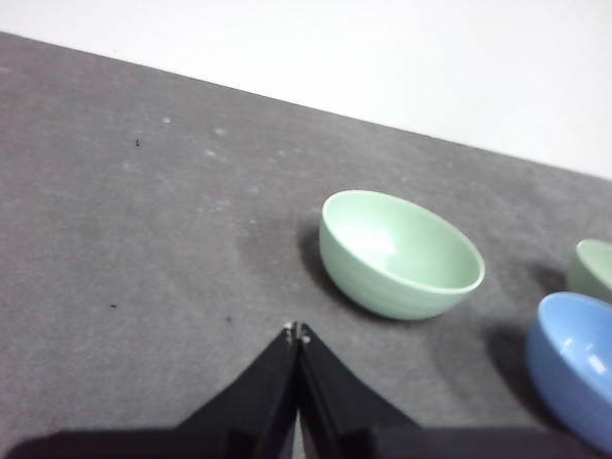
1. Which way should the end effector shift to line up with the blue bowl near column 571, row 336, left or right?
Pretty sure it's right.
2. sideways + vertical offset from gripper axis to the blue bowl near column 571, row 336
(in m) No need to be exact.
It's 0.23 metres to the right and 0.13 metres down.
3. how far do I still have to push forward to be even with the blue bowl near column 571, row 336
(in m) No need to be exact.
Close to 0.22 metres.
